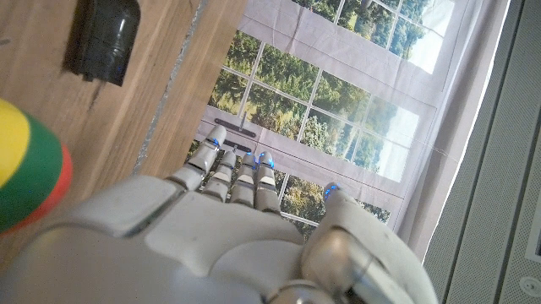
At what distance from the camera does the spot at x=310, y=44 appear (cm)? 59.3
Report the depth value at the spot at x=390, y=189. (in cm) 65.3
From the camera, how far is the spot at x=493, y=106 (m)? 1.173
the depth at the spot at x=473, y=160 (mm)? 1163
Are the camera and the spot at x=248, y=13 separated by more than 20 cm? yes
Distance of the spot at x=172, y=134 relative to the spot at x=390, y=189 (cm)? 67.6
